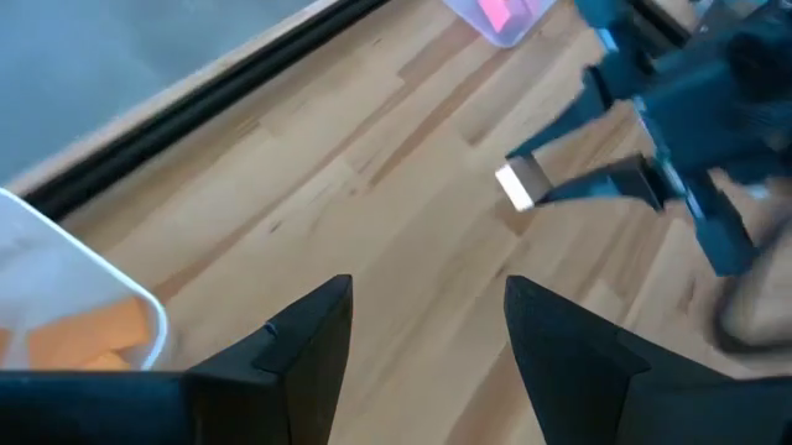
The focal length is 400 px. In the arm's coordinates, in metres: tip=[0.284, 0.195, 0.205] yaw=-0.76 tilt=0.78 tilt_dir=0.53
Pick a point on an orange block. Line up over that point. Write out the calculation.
Orange block: pixel (100, 331)
Where the gripper would land: (337, 357)
Gap right in the picture ~ -0.157 m
Gap up in the picture ~ 0.011 m
Picture right, in the arm's axes = (cos(yaw), sin(yaw)) = (cos(-0.76), sin(-0.76)) = (0.725, -0.689)
Picture up, in the arm's axes = (-sin(yaw), cos(yaw)) = (0.689, 0.725)
Move = gap right * picture right + gap up * picture up = -0.157 * (0.725, -0.689) + 0.011 * (0.689, 0.725) = (-0.106, 0.116) m
Goal = tip + move = (0.284, 0.195) + (-0.106, 0.116) = (0.178, 0.311) m
Distance to move = sqrt((-0.106)**2 + 0.116**2) = 0.157 m
Lined up already (within 0.02 m)? 0.157 >= 0.02, so no
